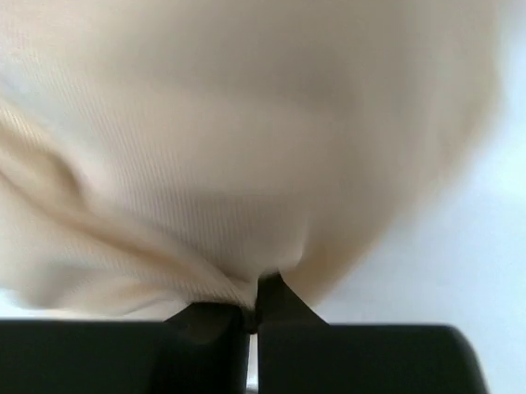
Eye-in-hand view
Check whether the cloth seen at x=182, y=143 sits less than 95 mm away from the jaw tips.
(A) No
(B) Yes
(B)
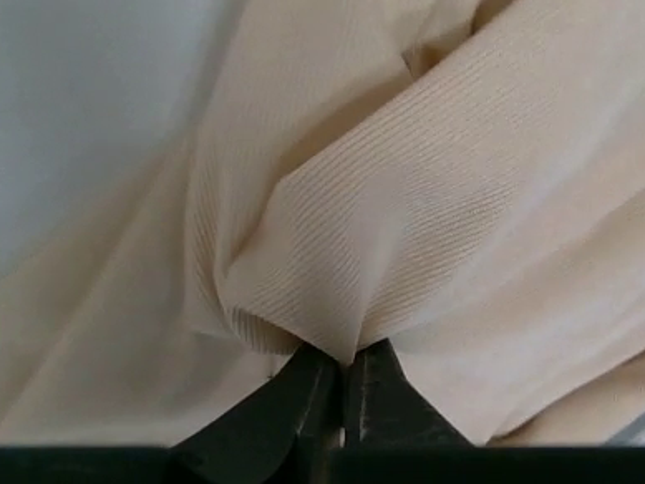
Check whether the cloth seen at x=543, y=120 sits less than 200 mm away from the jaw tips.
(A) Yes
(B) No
(A)
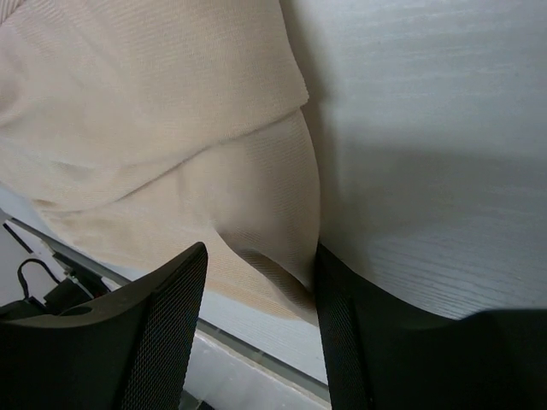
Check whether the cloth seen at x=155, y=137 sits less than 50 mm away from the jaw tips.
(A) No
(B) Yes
(A)
